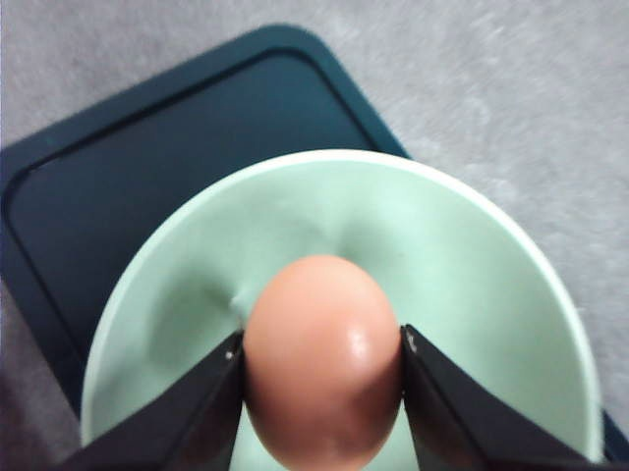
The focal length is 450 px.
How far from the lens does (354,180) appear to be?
14.6cm

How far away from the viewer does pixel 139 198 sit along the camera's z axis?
186 mm

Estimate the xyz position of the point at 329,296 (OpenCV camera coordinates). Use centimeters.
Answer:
(0.1, 1.5, 10.9)

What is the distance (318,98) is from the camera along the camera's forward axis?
20.8 centimetres

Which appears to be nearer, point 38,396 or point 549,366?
point 549,366

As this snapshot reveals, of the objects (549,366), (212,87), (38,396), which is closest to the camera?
(549,366)

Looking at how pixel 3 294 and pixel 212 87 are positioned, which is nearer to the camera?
pixel 3 294

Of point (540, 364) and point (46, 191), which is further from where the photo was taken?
point (46, 191)

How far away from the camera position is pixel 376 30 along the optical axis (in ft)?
0.744

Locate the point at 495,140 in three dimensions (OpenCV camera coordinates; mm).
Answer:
(81, -46, 216)

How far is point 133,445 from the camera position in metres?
0.073

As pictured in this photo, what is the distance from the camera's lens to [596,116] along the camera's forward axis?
0.228m

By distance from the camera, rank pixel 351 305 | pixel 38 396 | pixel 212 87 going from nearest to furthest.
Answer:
pixel 351 305 < pixel 38 396 < pixel 212 87

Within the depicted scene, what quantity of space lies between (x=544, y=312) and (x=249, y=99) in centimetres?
14.9

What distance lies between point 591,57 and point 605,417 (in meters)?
0.180

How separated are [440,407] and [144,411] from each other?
5.6cm

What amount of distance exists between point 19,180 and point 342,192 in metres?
0.134

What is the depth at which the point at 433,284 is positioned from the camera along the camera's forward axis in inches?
6.52

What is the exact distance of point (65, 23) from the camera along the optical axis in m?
0.208

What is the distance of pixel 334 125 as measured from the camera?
0.675ft

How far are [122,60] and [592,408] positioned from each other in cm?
22.6

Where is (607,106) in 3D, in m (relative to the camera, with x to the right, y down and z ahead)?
(0.144, -0.066, 0.231)

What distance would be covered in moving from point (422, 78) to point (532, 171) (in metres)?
0.070
